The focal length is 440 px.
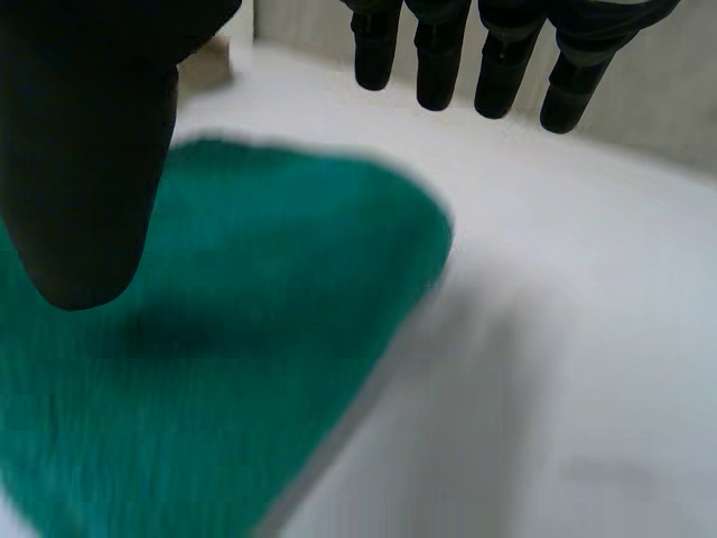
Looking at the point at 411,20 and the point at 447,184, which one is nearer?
the point at 447,184

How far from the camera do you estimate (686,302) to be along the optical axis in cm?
27.7

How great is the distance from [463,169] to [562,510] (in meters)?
0.338

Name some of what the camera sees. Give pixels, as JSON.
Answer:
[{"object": "towel", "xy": [224, 369]}]

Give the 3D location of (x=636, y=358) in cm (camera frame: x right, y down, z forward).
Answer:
(14.6, 4.8, 22.6)

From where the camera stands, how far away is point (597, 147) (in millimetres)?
570

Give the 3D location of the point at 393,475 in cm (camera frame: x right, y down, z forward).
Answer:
(1.4, 7.7, 16.1)

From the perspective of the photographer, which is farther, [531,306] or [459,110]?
[459,110]

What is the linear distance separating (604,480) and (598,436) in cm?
2.0

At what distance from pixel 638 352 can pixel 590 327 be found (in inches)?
0.98

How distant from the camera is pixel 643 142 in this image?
1.784ft

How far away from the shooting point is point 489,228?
0.329 metres

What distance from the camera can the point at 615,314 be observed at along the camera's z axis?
0.256m

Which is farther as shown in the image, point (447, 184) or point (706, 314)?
point (447, 184)

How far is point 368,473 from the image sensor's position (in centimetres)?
16.1

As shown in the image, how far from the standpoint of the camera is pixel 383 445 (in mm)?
171

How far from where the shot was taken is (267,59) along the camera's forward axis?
79.5 cm

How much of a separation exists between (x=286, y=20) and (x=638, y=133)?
63.4 centimetres
